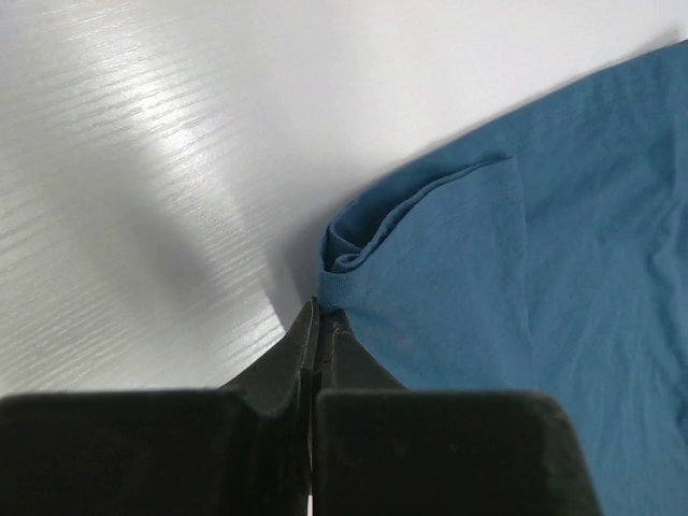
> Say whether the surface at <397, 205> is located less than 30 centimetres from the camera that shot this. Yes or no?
yes
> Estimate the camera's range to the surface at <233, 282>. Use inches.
6
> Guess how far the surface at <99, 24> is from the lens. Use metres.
0.12
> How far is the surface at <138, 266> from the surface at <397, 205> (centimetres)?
10
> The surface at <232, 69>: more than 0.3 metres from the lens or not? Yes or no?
no
